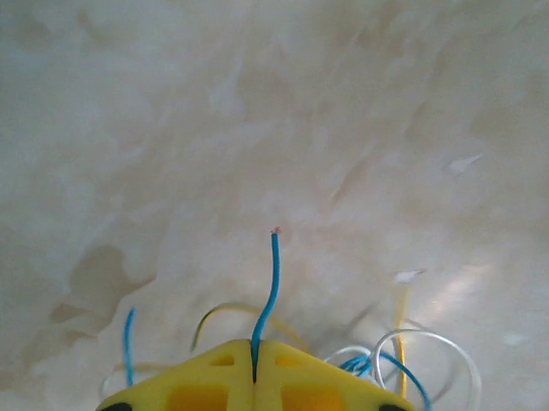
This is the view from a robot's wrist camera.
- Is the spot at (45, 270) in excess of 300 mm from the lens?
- No
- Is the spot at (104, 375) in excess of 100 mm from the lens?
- Yes
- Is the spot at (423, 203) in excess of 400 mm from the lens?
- No
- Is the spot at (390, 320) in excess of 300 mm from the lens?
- No
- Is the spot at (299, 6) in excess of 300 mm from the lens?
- No
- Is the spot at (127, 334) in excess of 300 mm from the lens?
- No
